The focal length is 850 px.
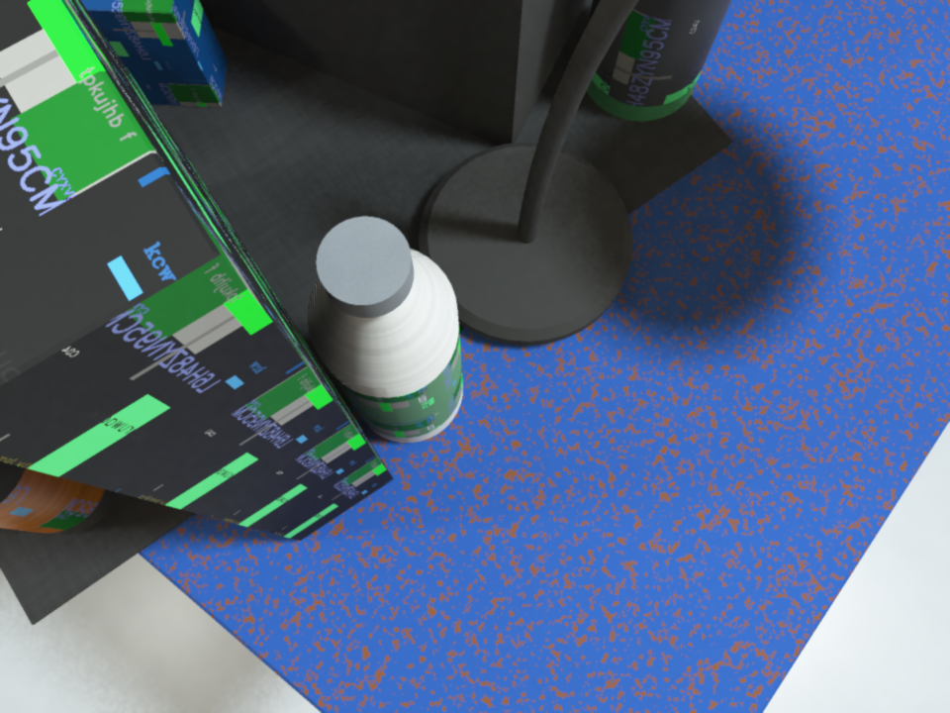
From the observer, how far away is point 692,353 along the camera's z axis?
1.465 ft

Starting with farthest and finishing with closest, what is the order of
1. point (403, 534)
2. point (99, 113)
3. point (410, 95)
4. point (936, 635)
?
point (936, 635), point (410, 95), point (403, 534), point (99, 113)

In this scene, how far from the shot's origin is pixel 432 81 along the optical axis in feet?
1.46

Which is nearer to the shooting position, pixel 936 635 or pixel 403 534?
pixel 403 534

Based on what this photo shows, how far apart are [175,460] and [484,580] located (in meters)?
0.23

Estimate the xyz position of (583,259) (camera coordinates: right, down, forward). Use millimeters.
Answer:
(56, -50, 439)

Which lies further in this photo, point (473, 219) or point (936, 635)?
point (936, 635)

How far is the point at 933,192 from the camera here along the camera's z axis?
0.47 m

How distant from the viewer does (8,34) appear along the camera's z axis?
14.9 centimetres

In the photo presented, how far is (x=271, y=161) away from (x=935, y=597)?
44.88 inches

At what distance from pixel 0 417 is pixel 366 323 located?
15.0 cm

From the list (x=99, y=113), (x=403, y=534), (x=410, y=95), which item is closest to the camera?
(x=99, y=113)

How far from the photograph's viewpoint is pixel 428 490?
0.43m

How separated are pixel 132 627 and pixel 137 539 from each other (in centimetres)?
87.6

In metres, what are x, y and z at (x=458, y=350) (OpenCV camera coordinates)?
(-0.007, -0.003, 0.352)

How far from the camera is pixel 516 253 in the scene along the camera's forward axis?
0.44 meters

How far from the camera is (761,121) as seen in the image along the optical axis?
48.2cm

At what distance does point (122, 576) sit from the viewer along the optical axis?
1.20 meters

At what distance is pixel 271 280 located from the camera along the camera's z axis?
0.46 meters

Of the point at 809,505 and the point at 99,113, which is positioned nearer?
the point at 99,113

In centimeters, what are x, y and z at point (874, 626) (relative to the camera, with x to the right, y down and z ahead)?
(55.8, 37.7, 118.3)

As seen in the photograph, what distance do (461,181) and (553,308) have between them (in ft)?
0.28

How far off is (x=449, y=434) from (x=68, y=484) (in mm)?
178
